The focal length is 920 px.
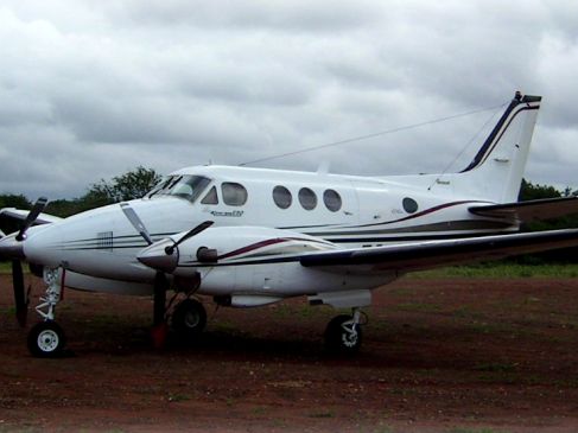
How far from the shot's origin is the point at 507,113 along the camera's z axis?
63.9 feet

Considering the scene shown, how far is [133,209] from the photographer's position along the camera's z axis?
48.1ft

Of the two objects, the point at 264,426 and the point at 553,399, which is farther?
the point at 553,399

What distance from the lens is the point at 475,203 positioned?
18.5 metres

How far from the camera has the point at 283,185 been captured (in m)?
16.0

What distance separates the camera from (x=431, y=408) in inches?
410

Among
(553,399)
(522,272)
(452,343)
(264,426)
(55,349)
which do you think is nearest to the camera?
(264,426)

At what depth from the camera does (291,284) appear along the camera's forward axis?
14328 millimetres

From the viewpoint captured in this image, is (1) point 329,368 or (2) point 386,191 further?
(2) point 386,191

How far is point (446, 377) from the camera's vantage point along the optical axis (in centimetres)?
1284

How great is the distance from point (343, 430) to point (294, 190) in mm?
7513

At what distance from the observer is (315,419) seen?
967cm

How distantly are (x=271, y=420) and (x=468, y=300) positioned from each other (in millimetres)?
15068

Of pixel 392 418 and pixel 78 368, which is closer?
pixel 392 418

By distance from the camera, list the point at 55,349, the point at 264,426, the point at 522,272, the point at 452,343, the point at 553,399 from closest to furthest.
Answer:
the point at 264,426
the point at 553,399
the point at 55,349
the point at 452,343
the point at 522,272

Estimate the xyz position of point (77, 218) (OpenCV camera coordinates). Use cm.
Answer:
(-326, 4, 1432)

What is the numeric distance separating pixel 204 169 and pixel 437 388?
5.85 meters

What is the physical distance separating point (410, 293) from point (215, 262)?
1277cm

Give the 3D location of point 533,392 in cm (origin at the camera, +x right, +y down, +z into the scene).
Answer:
(314, 225, 1168)

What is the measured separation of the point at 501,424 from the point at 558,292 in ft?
56.2

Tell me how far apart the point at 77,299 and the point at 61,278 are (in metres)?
8.93

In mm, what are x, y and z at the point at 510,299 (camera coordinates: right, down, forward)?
(5851, 2191, 24026)

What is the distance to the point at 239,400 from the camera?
10707 millimetres
